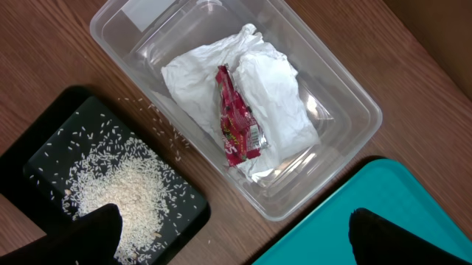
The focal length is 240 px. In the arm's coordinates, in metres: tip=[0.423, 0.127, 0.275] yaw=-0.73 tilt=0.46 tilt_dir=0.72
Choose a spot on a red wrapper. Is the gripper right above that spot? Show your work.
Red wrapper: at (243, 135)
Spot straight below the gripper: (226, 159)
Error right in the image ≈ 0.024 m
Error up in the image ≈ 0.031 m
Image right, in the arm's axes = (cos(yaw), sin(yaw)) = (cos(-0.73), sin(-0.73)) = (0.745, -0.667)
Image up, in the arm's axes = (-sin(yaw), cos(yaw)) = (0.667, 0.745)
Move = error right × image right + error up × image up = 0.024 × (0.745, -0.667) + 0.031 × (0.667, 0.745) = (0.039, 0.007) m
Goal = tip + move = (0.423, 0.127) + (0.039, 0.007) = (0.462, 0.134) m
Length of the move = √(0.039² + 0.007²) = 0.040 m
Lined up (within 0.02 m)? 0.040 ≥ 0.02, so no
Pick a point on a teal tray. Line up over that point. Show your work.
Teal tray: at (384, 190)
Spot straight below the gripper: (226, 159)
Error right in the image ≈ 0.256 m
Error up in the image ≈ -0.055 m
Image right, in the arm's axes = (cos(yaw), sin(yaw)) = (cos(-0.73), sin(-0.73)) = (0.745, -0.667)
Image up, in the arm's axes = (-sin(yaw), cos(yaw)) = (0.667, 0.745)
Move = error right × image right + error up × image up = 0.256 × (0.745, -0.667) + (-0.055) × (0.667, 0.745) = (0.154, -0.212) m
Goal = tip + move = (0.423, 0.127) + (0.154, -0.212) = (0.577, -0.085) m
Length of the move = √(0.154² + (-0.212)²) = 0.262 m
Lined up before moving (within 0.02 m)? 0.262 ≥ 0.02, so no
